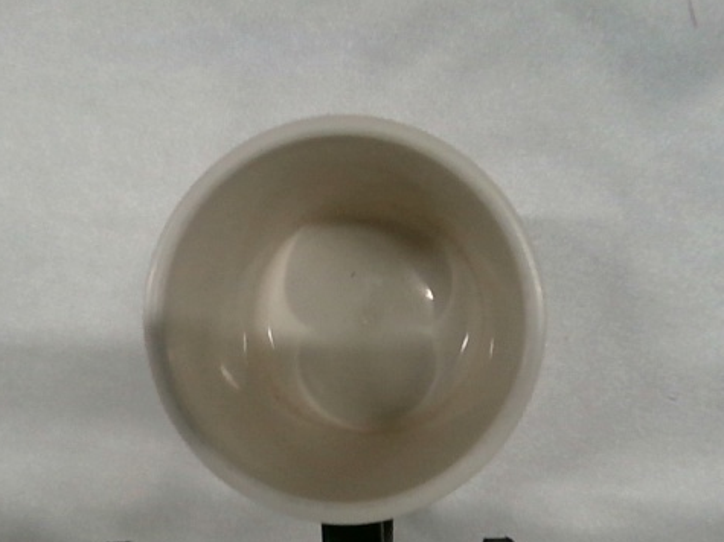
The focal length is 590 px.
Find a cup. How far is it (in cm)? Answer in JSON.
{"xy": [348, 328], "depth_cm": 22.0}
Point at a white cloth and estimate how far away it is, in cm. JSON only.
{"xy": [46, 107], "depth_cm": 23.4}
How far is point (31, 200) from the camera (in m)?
0.23
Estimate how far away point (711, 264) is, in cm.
20.5
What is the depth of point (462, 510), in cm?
21.4
